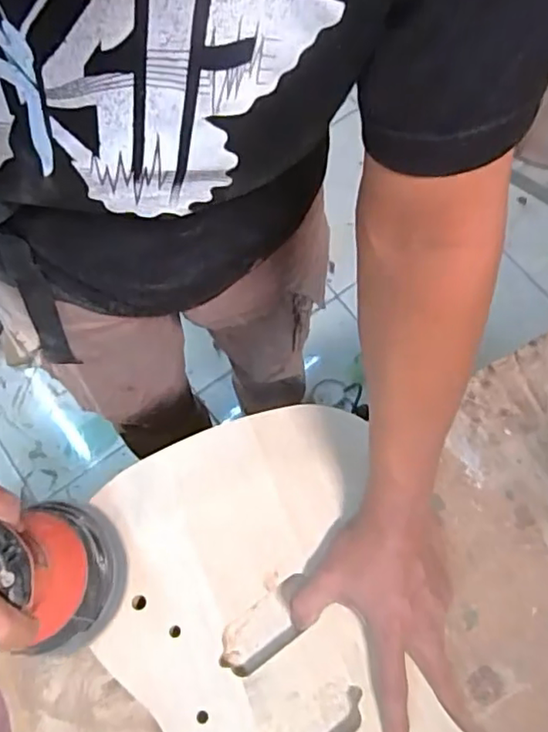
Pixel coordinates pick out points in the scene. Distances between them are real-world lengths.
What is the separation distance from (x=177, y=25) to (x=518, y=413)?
18.50 inches

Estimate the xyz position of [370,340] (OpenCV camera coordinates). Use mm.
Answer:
(61, -15, 372)

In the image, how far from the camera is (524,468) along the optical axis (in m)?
0.556

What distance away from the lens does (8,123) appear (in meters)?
0.304

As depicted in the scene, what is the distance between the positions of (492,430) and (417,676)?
235mm

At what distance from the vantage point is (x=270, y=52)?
258mm

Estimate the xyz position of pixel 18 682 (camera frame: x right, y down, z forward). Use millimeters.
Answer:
(-214, 267, 502)

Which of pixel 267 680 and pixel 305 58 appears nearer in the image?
pixel 305 58

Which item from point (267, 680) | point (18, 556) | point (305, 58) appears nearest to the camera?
point (305, 58)

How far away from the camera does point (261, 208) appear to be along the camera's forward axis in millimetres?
458

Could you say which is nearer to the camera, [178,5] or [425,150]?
[178,5]

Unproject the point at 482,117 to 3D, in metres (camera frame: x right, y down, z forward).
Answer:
(0.088, -0.103, 0.250)

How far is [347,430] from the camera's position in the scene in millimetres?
522

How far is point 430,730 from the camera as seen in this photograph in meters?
0.441

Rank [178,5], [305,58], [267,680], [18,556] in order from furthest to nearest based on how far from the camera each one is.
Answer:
[267,680]
[18,556]
[305,58]
[178,5]

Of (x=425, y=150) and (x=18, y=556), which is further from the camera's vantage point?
(x=18, y=556)

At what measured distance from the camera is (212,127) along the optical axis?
0.286m

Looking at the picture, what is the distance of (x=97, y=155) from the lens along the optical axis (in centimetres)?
29.7

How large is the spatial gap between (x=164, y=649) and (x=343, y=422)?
235mm

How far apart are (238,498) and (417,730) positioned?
223 millimetres

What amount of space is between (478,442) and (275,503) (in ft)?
0.683

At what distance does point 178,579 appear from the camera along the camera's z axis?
0.485 m

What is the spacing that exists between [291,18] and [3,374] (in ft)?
4.273
